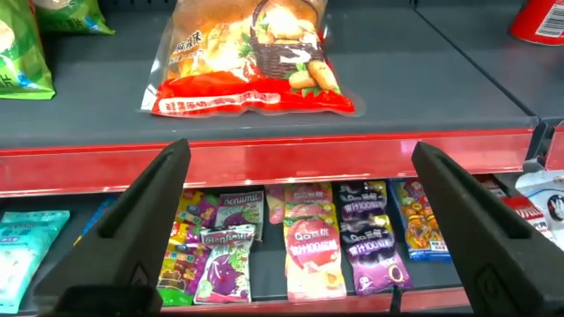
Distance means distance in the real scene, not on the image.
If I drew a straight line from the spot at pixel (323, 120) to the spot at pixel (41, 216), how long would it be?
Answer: 708 mm
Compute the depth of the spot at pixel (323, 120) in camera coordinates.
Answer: 244 mm
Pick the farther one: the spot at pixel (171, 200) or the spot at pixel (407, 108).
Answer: the spot at pixel (407, 108)
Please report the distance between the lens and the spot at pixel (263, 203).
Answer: 684 mm
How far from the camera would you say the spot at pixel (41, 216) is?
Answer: 639 mm
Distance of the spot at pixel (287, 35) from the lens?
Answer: 233 mm
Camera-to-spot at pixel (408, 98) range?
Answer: 273 mm
